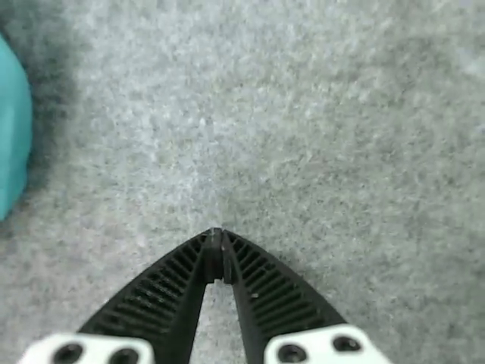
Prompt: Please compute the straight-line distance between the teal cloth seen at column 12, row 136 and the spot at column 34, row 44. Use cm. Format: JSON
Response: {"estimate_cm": 4.1}

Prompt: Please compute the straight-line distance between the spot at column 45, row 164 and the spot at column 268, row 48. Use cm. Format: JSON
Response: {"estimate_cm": 9.3}

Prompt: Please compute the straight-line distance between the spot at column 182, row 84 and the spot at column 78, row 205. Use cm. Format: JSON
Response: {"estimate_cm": 5.9}

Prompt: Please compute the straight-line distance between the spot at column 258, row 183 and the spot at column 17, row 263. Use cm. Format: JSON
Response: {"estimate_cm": 9.6}

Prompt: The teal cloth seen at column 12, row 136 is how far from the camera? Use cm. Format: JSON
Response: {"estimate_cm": 11.0}

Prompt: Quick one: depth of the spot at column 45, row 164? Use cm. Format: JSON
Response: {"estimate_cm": 13.0}

